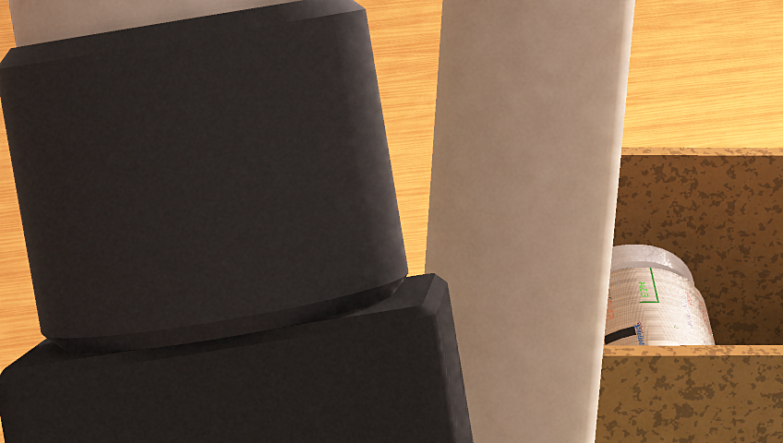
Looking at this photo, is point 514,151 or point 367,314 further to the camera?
point 514,151

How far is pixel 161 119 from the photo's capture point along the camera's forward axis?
0.46m

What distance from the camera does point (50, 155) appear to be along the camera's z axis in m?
0.47

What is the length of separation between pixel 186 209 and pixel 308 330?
0.03m

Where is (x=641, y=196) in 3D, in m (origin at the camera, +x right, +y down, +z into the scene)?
(0.115, -0.012, 1.361)

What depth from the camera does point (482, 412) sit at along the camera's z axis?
834 millimetres

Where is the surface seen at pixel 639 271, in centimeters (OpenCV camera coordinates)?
(10.9, 2.2, 130.5)

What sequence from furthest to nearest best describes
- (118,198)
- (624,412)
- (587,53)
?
1. (624,412)
2. (587,53)
3. (118,198)

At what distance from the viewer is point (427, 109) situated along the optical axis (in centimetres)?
357.0

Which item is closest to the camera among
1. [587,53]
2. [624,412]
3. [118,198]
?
[118,198]

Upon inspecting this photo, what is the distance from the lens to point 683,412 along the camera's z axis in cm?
119.0

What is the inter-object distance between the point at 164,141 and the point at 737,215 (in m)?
0.93

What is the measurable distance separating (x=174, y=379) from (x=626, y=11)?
363 mm

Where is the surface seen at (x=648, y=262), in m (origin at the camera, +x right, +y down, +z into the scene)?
(0.114, 0.018, 1.315)

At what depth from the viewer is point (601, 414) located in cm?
118.7

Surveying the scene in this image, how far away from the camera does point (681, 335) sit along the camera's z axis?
4.202ft

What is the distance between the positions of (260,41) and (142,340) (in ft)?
0.17

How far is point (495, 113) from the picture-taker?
80.3 cm

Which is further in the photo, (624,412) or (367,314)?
(624,412)

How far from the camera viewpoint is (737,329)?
1.40 meters

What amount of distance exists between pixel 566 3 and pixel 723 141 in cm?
276.1

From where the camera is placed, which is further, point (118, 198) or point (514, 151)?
point (514, 151)
